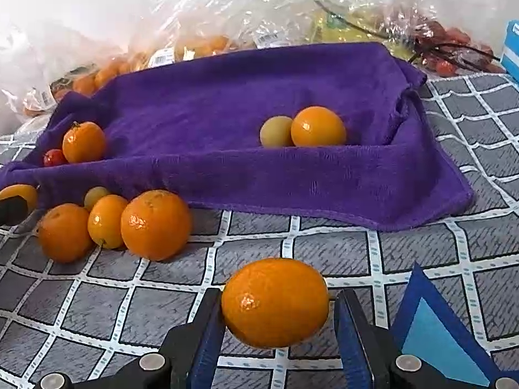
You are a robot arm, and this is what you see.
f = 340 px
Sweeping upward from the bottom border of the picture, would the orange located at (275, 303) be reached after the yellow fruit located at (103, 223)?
no
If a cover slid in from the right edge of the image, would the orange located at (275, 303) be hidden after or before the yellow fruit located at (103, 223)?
before
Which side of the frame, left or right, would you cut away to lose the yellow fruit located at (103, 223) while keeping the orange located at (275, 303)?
left
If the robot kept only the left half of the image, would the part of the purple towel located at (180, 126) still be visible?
yes
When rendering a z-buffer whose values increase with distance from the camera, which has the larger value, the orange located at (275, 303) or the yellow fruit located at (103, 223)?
the yellow fruit
